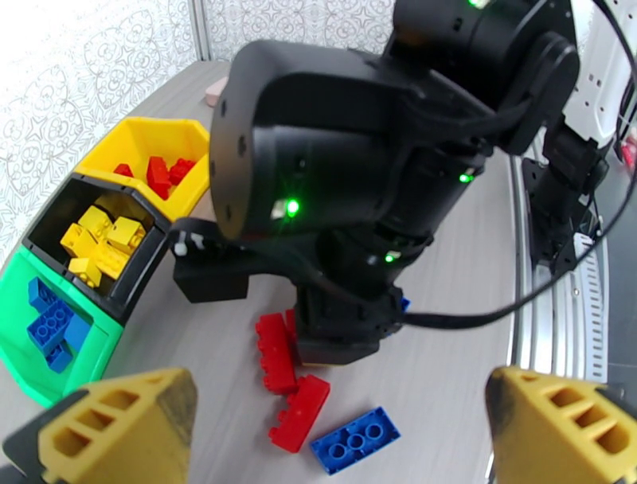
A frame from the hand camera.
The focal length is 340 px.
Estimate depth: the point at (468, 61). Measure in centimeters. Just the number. 10.4
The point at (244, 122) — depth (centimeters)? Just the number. 9.0
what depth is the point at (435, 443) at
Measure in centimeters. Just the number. 22.5
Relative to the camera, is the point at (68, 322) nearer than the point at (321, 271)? No
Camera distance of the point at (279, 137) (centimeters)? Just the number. 9.0
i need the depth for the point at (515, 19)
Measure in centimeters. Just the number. 8.3
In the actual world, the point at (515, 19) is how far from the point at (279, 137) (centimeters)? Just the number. 9.3
